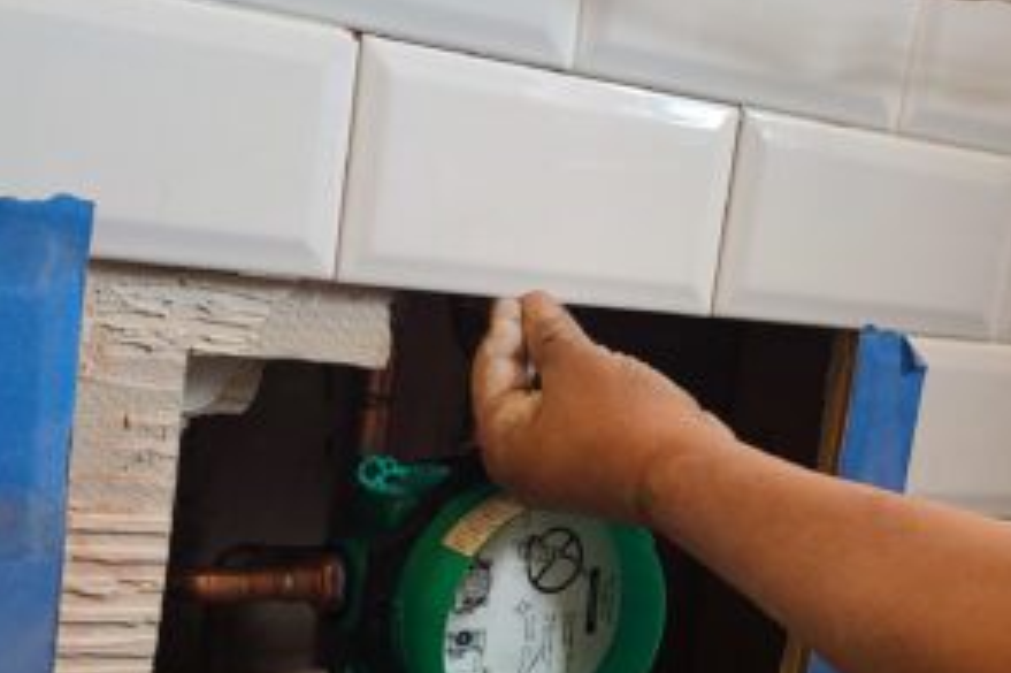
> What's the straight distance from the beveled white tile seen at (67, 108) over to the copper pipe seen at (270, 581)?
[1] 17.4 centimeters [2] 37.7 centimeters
1
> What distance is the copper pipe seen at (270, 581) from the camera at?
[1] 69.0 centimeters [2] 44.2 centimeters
1
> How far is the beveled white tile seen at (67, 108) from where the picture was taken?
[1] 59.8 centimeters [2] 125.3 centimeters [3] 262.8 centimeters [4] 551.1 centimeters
1
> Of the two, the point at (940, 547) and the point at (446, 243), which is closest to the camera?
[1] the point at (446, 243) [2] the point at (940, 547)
2
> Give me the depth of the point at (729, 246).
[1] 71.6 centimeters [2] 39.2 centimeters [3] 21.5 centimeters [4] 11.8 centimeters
1
